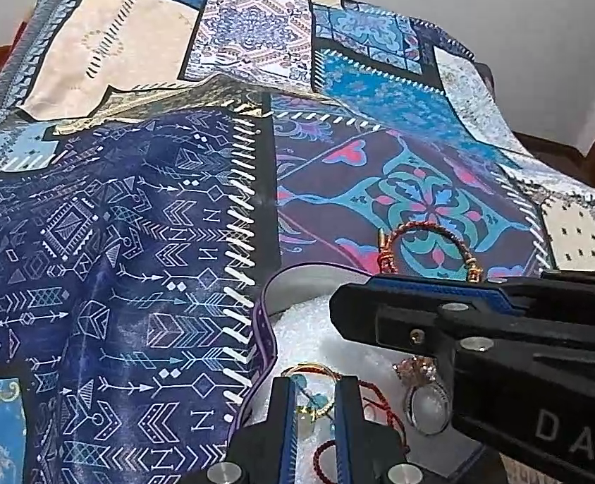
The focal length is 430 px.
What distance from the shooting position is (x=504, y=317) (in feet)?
0.30

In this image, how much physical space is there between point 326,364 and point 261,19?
60.1 centimetres

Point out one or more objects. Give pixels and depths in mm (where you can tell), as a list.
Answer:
- red cord [330, 456]
- patterned bedspread [120, 250]: 183 mm
- pale stone [424, 406]: 137 mm
- gold chain [311, 412]

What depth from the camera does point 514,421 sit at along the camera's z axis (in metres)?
0.06

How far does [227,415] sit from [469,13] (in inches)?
66.98

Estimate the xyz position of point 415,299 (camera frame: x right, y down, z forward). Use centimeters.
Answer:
(3.3, 1.6, 11.8)

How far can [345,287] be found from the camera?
136 millimetres

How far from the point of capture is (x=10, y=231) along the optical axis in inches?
7.70

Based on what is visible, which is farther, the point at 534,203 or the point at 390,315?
the point at 534,203

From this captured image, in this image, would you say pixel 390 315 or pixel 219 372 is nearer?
pixel 390 315

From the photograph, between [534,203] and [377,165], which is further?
[534,203]

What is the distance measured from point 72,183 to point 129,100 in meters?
0.22

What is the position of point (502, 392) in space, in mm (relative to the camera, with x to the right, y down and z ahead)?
(36, 26, 67)

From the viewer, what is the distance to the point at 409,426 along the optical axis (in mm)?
132

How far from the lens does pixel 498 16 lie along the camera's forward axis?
141.6 cm

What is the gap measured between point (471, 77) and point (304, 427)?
752 mm

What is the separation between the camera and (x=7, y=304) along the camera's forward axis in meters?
0.17

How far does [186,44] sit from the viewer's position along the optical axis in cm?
52.1
